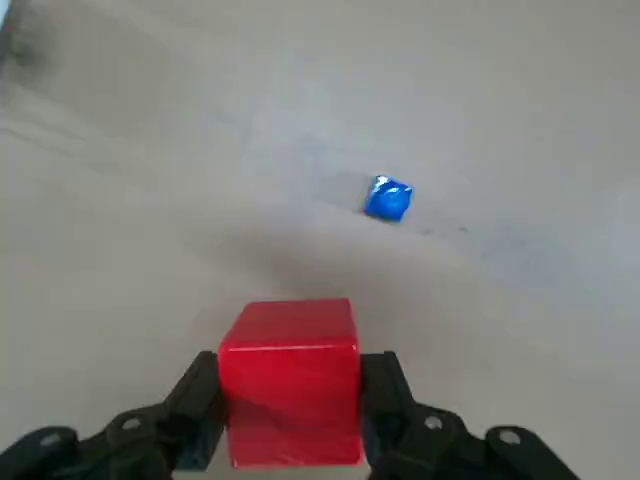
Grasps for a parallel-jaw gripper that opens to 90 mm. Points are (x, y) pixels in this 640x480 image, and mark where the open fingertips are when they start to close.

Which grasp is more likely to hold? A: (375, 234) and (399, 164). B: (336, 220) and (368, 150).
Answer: A

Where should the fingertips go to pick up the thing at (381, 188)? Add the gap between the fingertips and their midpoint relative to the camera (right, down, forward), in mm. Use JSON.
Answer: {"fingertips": [[356, 187], [412, 211]], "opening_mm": 52, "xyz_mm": [53, -39, 333]}

